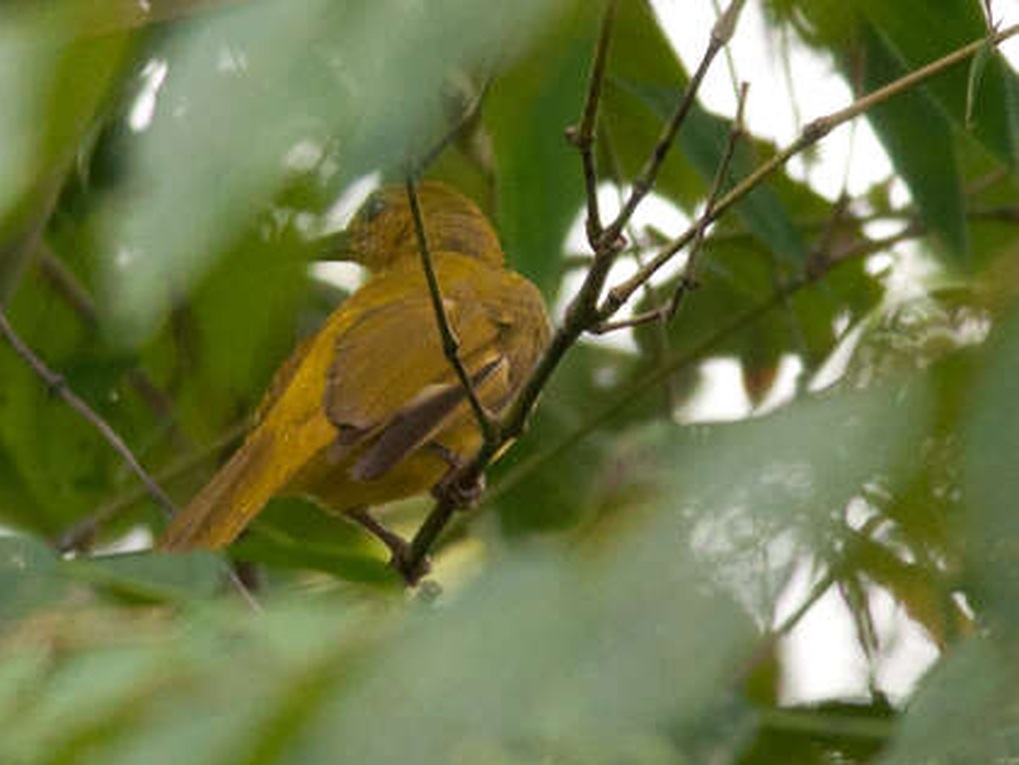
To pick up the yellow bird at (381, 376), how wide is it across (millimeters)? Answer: 71
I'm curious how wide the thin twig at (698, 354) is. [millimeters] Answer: 4
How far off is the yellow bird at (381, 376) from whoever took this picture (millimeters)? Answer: 947
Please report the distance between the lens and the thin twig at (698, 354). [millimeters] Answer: 962
